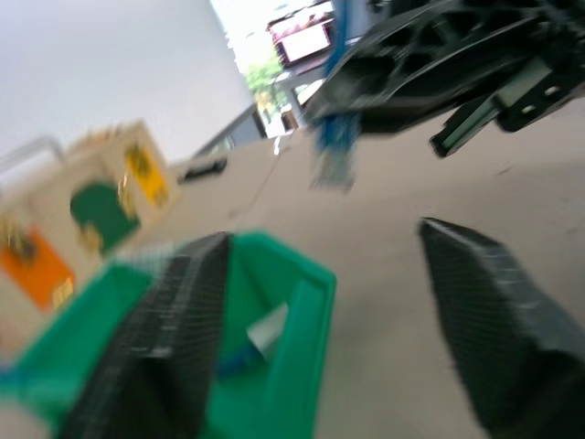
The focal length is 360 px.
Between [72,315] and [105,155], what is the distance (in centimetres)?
26.5

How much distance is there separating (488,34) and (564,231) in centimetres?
19.5

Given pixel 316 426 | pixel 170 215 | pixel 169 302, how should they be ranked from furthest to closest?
1. pixel 170 215
2. pixel 316 426
3. pixel 169 302

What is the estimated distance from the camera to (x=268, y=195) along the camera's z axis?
472 millimetres

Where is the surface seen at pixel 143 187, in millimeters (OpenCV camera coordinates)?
(-206, -46, 498)

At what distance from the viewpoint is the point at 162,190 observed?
20.99 inches

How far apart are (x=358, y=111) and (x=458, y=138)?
74 millimetres

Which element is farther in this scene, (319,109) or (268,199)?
(268,199)

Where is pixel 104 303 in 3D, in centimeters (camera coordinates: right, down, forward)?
(-13.7, 6.0, 26.1)

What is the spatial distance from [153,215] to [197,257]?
465mm

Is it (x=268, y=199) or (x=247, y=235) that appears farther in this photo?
(x=268, y=199)

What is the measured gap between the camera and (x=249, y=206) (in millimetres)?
463

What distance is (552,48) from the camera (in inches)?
3.91

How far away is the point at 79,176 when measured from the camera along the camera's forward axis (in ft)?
1.35

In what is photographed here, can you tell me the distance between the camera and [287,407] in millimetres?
172

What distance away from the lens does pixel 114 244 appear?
44.1 cm

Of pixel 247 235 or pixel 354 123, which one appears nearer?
pixel 354 123

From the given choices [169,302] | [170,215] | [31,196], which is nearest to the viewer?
[169,302]

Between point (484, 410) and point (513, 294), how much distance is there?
0.082ft

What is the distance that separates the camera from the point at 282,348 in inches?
7.56

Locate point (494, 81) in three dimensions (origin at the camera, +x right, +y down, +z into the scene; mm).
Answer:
(60, -41, 106)

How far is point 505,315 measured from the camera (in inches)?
2.47

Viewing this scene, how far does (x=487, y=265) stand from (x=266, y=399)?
0.446 ft
